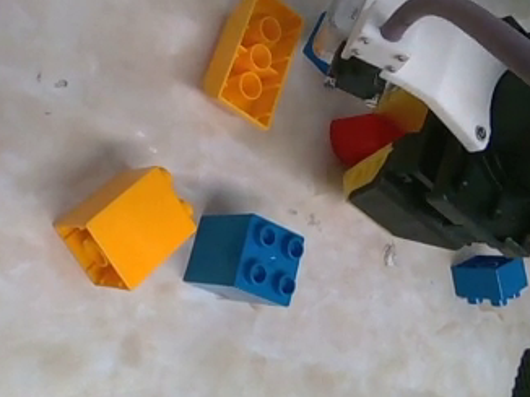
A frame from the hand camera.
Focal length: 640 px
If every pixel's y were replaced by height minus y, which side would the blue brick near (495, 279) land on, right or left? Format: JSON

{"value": "right"}

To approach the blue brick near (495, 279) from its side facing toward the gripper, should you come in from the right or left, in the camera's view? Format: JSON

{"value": "left"}

